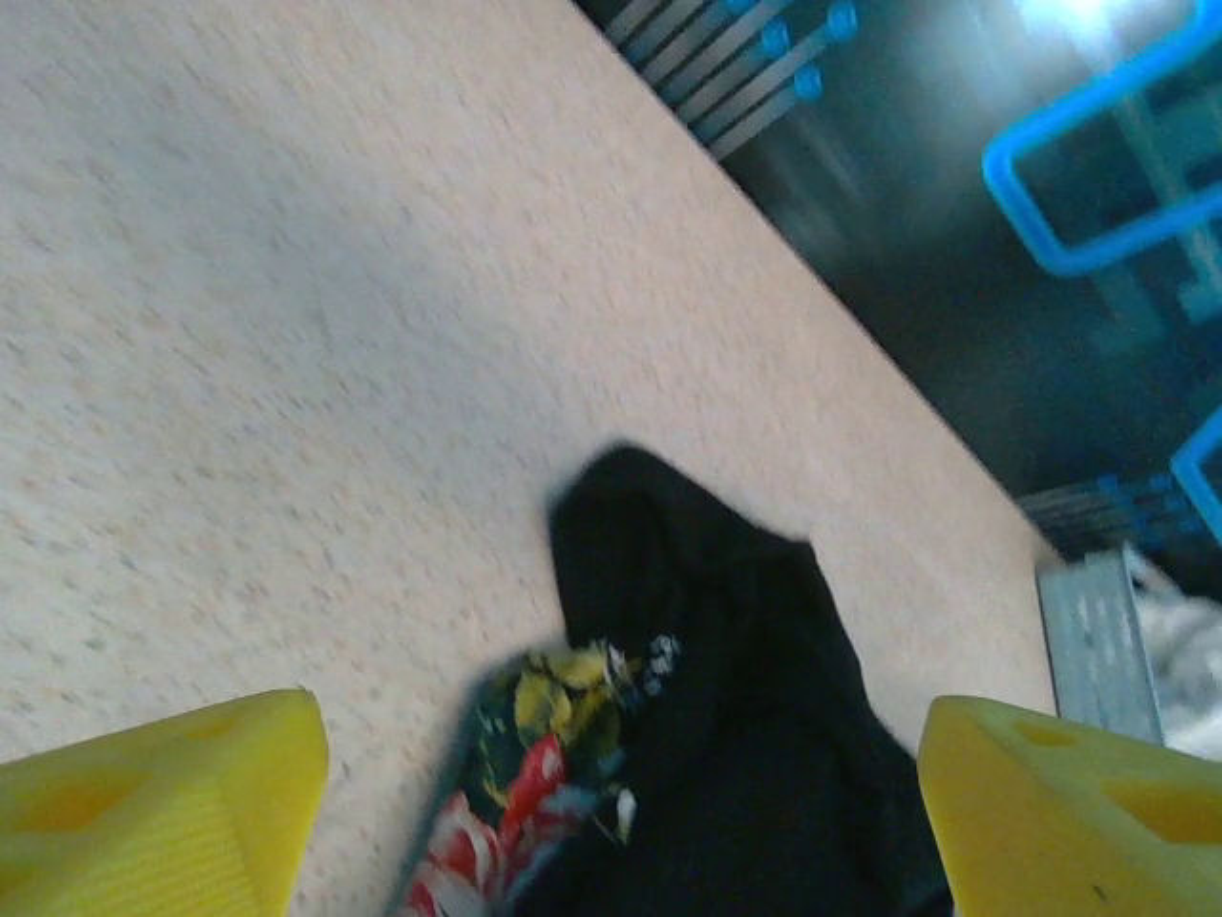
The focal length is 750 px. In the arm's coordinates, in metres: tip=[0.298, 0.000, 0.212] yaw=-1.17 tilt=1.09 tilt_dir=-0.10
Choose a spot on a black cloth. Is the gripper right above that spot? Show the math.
Black cloth: pixel (764, 707)
Spot straight below the gripper: (183, 758)
Offset right in the image ≈ 0.236 m
Offset up in the image ≈ 0.031 m
Image right, in the arm's axes = (cos(yaw), sin(yaw)) = (cos(-1.17), sin(-1.17)) = (0.390, -0.921)
Image up, in the arm's axes = (-sin(yaw), cos(yaw)) = (0.921, 0.390)
Move = offset right × image right + offset up × image up = 0.236 × (0.390, -0.921) + 0.031 × (0.921, 0.390) = (0.121, -0.205) m
Target = tip + move = (0.298, 0.000) + (0.121, -0.205) = (0.419, -0.205) m
Distance to move = √(0.121² + (-0.205)²) = 0.238 m
Lined up (within 0.02 m)? 0.238 ≥ 0.02, so no
